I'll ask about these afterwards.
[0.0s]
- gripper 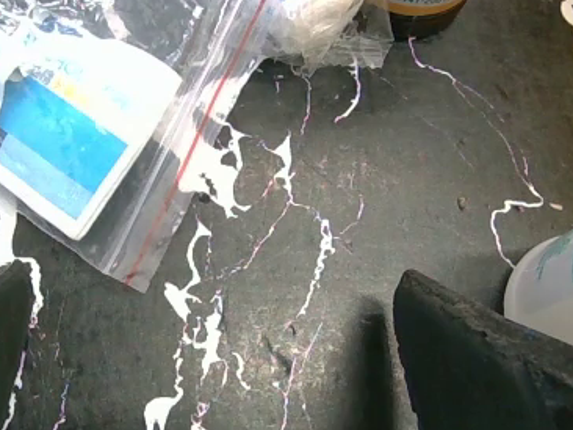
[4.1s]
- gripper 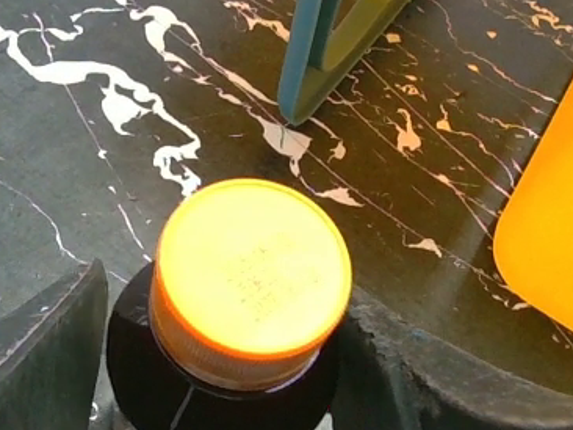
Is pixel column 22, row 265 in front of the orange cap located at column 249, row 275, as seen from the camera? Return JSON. {"answer": false}
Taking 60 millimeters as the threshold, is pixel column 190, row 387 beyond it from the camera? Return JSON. {"answer": true}
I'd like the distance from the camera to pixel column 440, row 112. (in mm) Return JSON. {"answer_mm": 254}
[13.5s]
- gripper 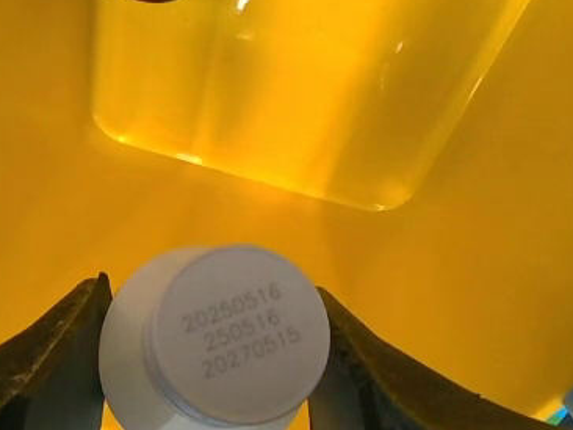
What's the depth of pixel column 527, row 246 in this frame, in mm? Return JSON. {"answer_mm": 169}
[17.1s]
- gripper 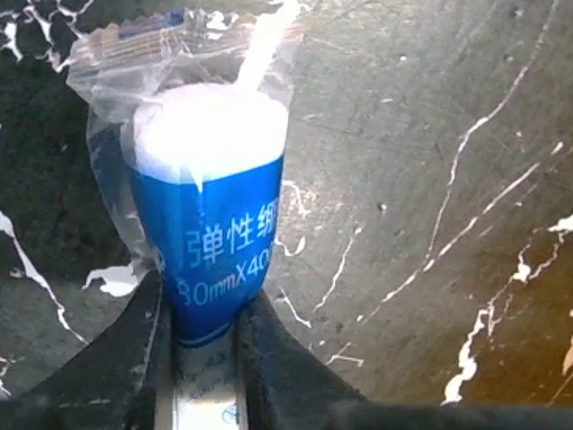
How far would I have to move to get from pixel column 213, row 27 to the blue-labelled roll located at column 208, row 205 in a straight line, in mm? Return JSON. {"answer_mm": 40}
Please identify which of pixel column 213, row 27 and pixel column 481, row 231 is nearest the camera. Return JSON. {"answer": "pixel column 213, row 27"}
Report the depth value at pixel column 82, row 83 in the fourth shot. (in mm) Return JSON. {"answer_mm": 121}
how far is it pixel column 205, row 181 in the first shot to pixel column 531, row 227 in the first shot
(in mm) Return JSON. {"answer_mm": 91}
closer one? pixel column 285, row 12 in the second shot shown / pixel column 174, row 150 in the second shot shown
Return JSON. {"answer": "pixel column 174, row 150 in the second shot shown"}
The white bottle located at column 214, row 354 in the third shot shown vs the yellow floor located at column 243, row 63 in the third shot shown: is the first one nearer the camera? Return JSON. {"answer": true}
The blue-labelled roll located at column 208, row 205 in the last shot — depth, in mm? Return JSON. {"answer_mm": 109}
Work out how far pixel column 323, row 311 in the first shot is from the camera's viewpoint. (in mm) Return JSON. {"answer_mm": 160}
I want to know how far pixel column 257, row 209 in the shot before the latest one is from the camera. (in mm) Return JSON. {"answer_mm": 260}
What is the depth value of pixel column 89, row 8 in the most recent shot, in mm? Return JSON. {"answer_mm": 117}
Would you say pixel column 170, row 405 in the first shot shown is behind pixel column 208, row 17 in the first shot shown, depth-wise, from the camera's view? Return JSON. {"answer": false}
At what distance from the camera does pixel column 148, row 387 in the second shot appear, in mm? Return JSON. {"answer_mm": 105}
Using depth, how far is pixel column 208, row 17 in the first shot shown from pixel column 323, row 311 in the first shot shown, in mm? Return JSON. {"answer_mm": 93}
